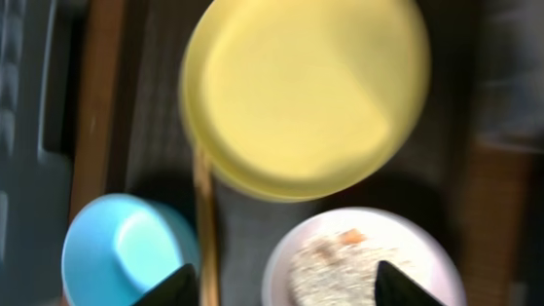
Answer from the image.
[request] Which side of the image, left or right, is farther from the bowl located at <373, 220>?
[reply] left
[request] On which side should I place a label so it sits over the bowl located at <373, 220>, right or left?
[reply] right
